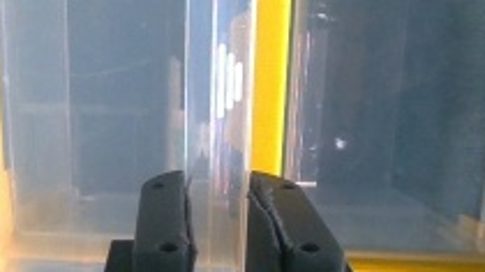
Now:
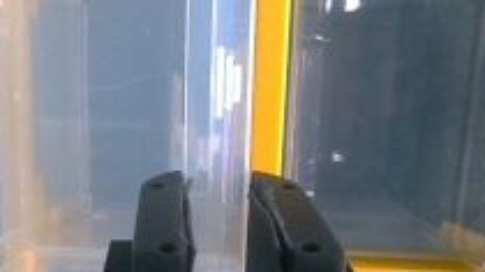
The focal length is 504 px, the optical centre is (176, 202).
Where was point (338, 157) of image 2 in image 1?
[342, 144]
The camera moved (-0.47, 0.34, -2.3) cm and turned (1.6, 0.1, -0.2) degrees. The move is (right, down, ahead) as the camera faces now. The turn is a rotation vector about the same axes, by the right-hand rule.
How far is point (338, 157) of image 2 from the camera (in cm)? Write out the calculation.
In image 1: (342, 144)
Lens distortion: small
Without the rotation = (342, 144) rotated by (-1.6, -0.1, 0.2) degrees = (341, 159)
Parallax in x = 341 - 338 = 3 px, too small to triangulate
Depth ≈ 19.7 cm
